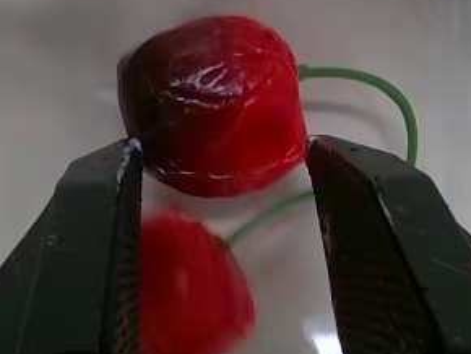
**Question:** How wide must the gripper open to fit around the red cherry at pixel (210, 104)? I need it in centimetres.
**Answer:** 2.8 centimetres

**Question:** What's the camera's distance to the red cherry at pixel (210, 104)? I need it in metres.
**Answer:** 0.097 metres

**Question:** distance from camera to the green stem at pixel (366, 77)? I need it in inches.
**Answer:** 4.5 inches

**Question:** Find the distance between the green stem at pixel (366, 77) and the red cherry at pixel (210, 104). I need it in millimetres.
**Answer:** 35 millimetres

